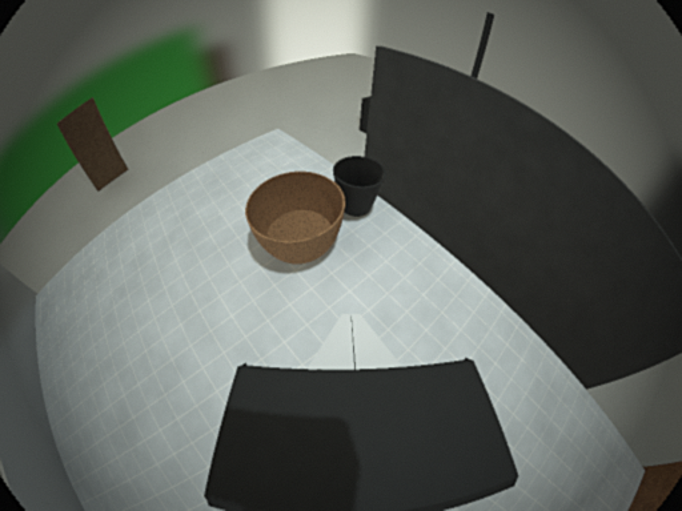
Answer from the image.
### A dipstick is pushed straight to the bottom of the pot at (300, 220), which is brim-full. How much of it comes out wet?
Roughly 6.9 cm

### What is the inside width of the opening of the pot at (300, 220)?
Roughly 12.9 cm

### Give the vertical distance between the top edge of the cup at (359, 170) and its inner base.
Roughly 6.9 cm

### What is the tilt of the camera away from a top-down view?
Roughly 33°

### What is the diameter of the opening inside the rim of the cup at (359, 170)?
Roughly 7.4 cm

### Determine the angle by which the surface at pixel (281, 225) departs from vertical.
Roughly 89°

